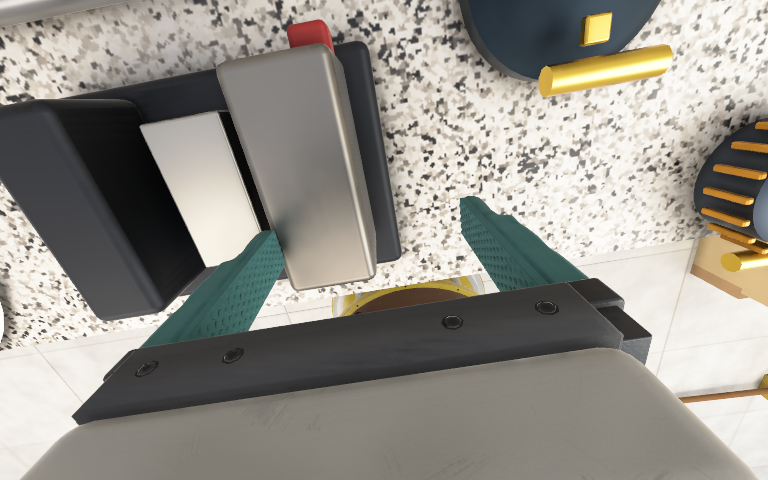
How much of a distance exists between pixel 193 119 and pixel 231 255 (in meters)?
0.09

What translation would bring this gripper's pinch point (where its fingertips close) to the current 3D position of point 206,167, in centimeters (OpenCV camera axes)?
(-10.4, -4.1, 0.8)

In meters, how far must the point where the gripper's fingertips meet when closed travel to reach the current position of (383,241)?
0.09

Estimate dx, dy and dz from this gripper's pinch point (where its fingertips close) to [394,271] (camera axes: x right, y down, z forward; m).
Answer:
(0.020, 0.037, 0.128)

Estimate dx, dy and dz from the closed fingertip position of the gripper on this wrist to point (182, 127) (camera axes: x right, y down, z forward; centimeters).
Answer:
(-11.2, -6.3, -0.2)

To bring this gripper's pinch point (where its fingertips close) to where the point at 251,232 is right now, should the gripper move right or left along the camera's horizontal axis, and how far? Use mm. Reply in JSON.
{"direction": "left", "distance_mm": 83}

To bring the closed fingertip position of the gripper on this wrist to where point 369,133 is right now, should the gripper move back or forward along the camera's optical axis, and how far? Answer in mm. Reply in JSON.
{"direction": "forward", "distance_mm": 50}

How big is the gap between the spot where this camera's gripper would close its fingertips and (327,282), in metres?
0.05

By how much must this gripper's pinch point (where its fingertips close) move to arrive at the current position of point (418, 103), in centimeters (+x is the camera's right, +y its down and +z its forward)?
(3.7, -10.7, 6.4)

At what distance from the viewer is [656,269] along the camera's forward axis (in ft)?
4.45

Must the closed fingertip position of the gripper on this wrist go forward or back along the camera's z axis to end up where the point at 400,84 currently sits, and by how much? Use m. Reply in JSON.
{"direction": "forward", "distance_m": 0.058}

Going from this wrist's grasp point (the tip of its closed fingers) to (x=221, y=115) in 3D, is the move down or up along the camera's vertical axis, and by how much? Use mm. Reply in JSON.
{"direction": "up", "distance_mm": 70}

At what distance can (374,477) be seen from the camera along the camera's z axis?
42 millimetres

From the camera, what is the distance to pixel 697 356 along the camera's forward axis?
1.59 m

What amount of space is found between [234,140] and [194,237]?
0.243ft

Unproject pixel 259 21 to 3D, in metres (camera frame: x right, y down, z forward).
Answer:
(-0.091, -0.160, 0.223)

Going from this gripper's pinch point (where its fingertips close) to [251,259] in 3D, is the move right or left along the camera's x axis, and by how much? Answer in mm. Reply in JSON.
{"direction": "left", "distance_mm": 56}

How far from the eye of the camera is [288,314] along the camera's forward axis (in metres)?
1.39

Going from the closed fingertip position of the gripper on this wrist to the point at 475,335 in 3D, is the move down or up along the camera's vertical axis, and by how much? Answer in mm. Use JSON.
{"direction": "down", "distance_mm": 25}

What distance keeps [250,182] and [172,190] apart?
48 mm
